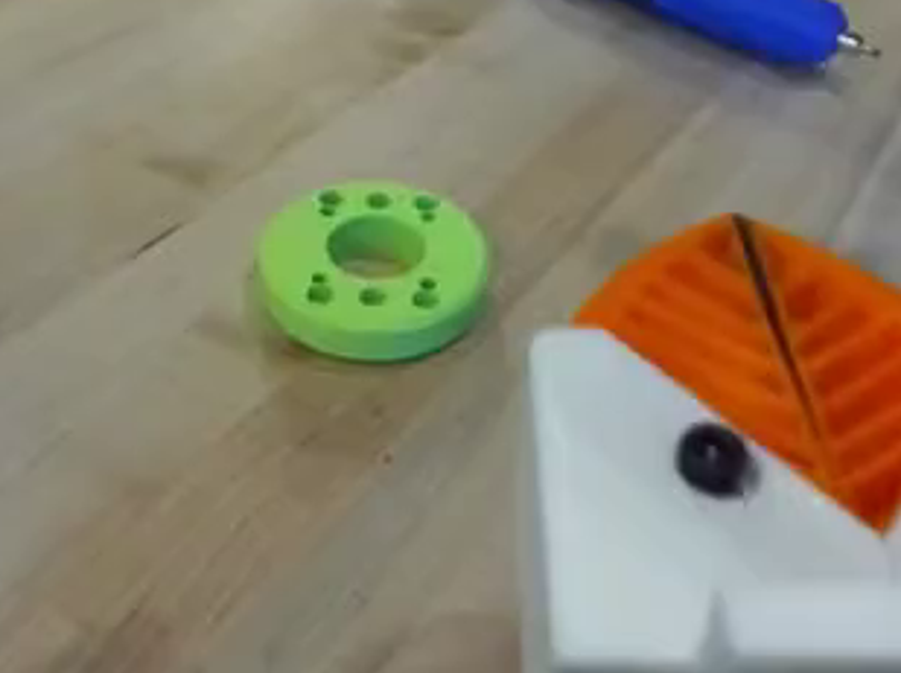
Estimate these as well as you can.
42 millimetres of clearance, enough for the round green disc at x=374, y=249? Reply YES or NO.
NO
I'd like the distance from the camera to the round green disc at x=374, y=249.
Roughly 0.429 metres from the viewpoint.
